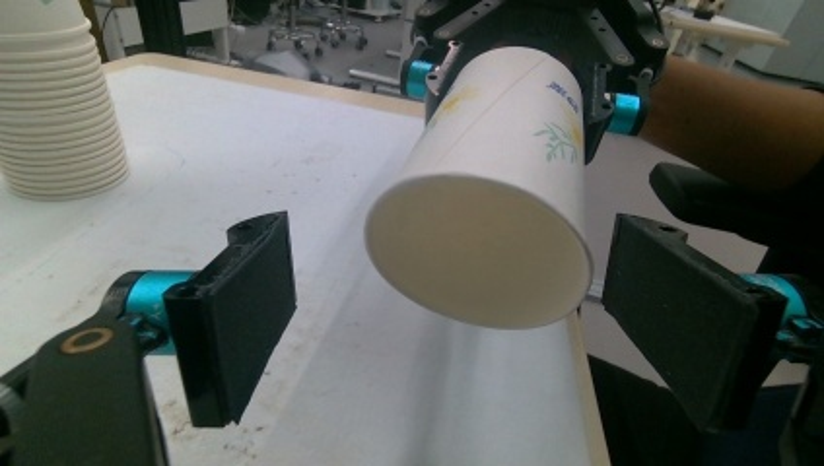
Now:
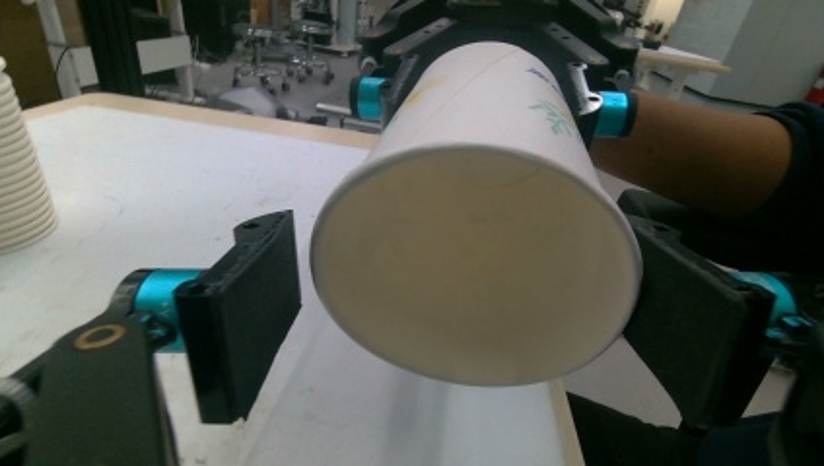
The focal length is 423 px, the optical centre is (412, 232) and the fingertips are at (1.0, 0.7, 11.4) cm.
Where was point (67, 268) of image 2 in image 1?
[142, 211]
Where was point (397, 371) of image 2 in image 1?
[431, 314]
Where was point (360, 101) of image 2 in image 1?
[409, 82]
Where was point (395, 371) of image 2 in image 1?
[430, 314]
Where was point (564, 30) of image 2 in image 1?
[603, 19]
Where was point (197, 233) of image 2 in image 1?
[250, 186]
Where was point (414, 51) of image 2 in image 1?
[460, 37]
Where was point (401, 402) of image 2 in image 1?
[435, 340]
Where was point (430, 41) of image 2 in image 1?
[476, 26]
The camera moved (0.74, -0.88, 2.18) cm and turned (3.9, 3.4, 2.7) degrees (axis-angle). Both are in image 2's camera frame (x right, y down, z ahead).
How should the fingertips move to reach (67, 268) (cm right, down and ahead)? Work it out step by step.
Match in image 1: (142, 211)
Lens distortion: small
Without the rotation = (142, 211) rotated by (-3.9, -3.4, -2.7) degrees = (105, 253)
Parallax in x = 105 − 67 = 38 px
Pixels from centre = 105 − 412 = -307 px
Depth = (focal length × move right − pixels from centre × move ahead) ÷ parallax = (423 × 0.74 − (-307) × 2.18) ÷ 38 = (313.02 − (-669.26)) ÷ 38 = 982.28 ÷ 38 = 25.8 cm
Right of the camera ≈ -21.3 cm
Down from the camera ≈ 2.3 cm
From the fingertips = (right, down, depth) − fingertips = (-21.3, 2.3, 25.8) − (1.0, 0.7, 11.4) = (-22.3, 1.6, 14.4) cm
Between the fingers? no
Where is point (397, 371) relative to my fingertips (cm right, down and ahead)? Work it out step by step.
Match in image 1: (431, 314)
Lens distortion: small
Without the rotation = (431, 314) rotated by (-3.9, -3.4, -2.7) degrees = (411, 344)
Parallax in y = 344 − 371 = -27 px
Pixels from centre = 344 − 232 = 112 px
Depth = (focal length × move down − pixels from centre × move ahead) ÷ parallax = (423 × (-0.88) − 112 × 2.18) ÷ (-27) = (-372.24 − 244.16) ÷ (-27) = -616.4 ÷ (-27) = 22.8 cm
Right of the camera = (x − centre x) × depth ÷ focal length = (397 − 412) × 22.8 ÷ 423 = -0.8 cm
Down from the camera = (y − centre y) × depth ÷ focal length = (371 − 232) × 22.8 ÷ 423 = 7.5 cm
From the fingertips = (right, down, depth) − fingertips = (-0.8, 7.5, 22.8) − (1.0, 0.7, 11.4) = (-1.8, 6.8, 11.4) cm
Between the fingers? no
